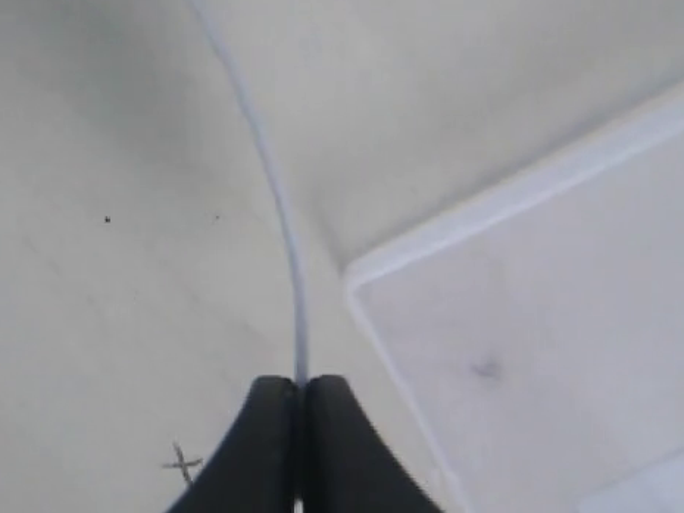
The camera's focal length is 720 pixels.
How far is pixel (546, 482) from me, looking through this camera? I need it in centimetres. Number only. 16.9
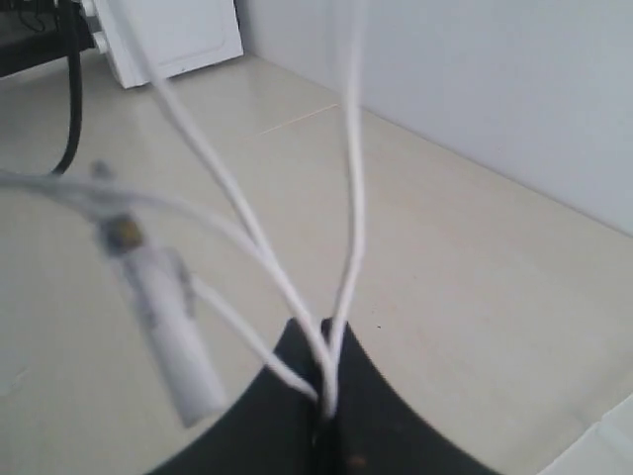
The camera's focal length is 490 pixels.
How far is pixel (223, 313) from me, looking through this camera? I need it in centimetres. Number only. 53.7
